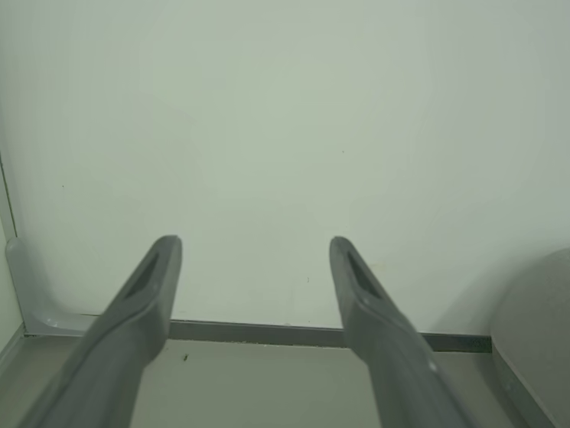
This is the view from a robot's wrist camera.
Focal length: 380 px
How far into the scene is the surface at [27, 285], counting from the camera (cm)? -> About 61.4 centimeters.
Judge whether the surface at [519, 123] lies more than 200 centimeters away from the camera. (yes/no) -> No.
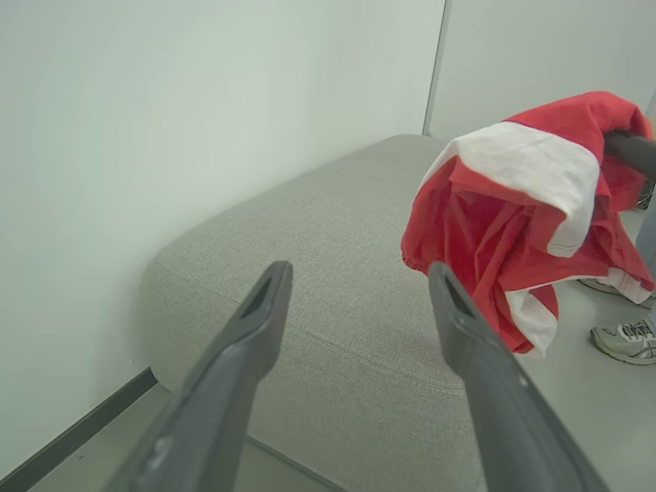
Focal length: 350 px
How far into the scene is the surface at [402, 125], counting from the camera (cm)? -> About 141.8 centimeters.
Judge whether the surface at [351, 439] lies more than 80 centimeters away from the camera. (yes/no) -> No.
